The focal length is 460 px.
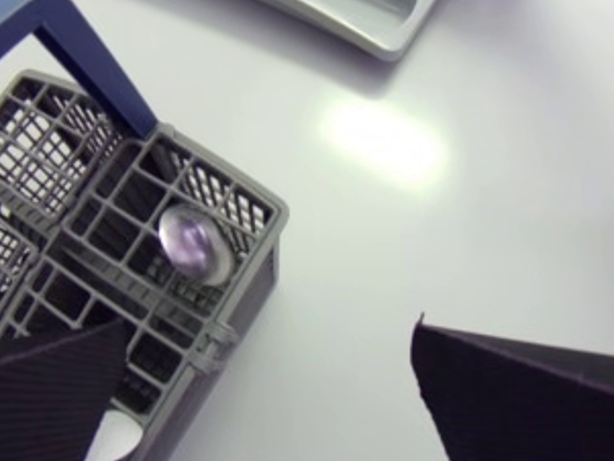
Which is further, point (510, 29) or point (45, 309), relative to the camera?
point (510, 29)

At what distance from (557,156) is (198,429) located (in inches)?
12.55

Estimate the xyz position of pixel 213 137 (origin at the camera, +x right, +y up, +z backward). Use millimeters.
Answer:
(-64, 63, -306)

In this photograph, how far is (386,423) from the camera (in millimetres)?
259

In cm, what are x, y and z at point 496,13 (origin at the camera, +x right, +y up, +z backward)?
(17.5, 19.3, -36.0)

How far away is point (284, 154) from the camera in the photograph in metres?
0.305

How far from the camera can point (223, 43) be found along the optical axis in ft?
1.085

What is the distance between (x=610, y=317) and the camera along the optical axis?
0.284 meters

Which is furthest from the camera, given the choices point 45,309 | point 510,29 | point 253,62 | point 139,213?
point 510,29

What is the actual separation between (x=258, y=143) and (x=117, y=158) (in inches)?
5.80

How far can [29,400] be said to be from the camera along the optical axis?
2.45 inches

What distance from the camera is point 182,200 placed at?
0.165m

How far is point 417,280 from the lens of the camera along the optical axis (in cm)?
28.5

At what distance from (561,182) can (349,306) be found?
190 mm

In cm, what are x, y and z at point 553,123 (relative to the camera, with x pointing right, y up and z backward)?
(20.0, 8.4, -32.8)

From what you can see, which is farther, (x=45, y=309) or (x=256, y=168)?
(x=256, y=168)

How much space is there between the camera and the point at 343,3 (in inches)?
13.67

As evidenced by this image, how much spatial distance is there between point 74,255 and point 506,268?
0.849 feet

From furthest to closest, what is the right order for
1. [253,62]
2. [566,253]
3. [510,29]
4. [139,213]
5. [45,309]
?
1. [510,29]
2. [253,62]
3. [566,253]
4. [139,213]
5. [45,309]

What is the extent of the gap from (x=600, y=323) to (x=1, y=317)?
1.178ft

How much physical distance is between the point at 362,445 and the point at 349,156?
18.6 cm

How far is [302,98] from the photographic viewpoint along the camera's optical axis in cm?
31.9

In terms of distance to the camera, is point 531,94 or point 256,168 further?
point 531,94
